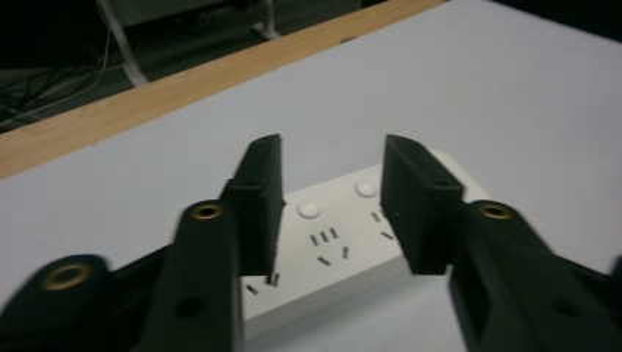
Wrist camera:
How much more distant from the viewpoint is pixel (368, 31) than pixel (596, 319)?
around 41.8 cm

Pixel (332, 209): more than 8 cm from the lens or not?
yes

If I'm looking through this camera, how far away is pixel (25, 244)?
around 22.0 cm

Looking at this photo, is pixel (207, 260) or pixel (63, 85) farther from where the picture was taken?
pixel (63, 85)

I'd like the distance from the camera to pixel (34, 176).
around 26.0 cm

So how far is pixel (34, 176) from pixel (596, 319)?
around 34.5 cm

What is the direct line distance between pixel (207, 260) and pixel (25, 244)?
around 24.1 cm

